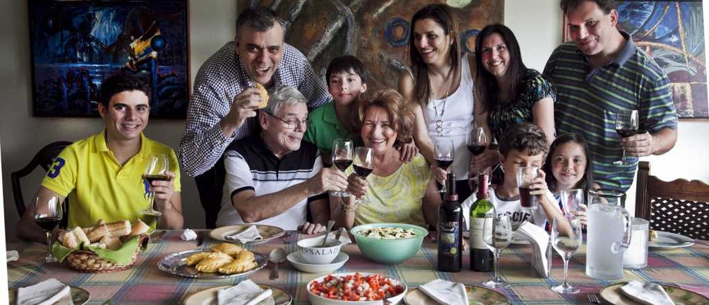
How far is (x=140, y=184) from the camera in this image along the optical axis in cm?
250

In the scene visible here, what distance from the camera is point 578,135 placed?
2.59m

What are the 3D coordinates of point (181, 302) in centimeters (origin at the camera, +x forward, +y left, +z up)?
(139, 42, -36)

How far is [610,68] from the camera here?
288 centimetres

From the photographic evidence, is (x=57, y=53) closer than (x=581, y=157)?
No

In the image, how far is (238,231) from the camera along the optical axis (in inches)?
82.5

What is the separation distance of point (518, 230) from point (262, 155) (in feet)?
4.43

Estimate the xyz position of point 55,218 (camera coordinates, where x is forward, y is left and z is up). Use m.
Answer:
(1.72, 0.90, -0.20)

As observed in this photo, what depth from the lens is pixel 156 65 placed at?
3955 mm

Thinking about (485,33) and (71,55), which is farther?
(71,55)

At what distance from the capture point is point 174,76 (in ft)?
13.0

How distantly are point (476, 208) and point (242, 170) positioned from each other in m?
1.27

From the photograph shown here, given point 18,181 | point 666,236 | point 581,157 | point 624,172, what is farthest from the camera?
point 18,181

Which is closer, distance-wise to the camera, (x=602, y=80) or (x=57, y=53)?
(x=602, y=80)

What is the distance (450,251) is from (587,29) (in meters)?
1.70

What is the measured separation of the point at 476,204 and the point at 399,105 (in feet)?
3.25

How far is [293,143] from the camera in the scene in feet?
8.51

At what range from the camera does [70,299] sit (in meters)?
1.37

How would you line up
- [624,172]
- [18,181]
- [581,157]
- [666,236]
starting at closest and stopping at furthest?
[666,236], [581,157], [624,172], [18,181]

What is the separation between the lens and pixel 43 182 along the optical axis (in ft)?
7.89

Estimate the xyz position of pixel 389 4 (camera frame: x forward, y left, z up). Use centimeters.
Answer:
(390, -24, 101)

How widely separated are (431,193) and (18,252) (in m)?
1.57

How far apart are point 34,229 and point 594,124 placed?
258 centimetres
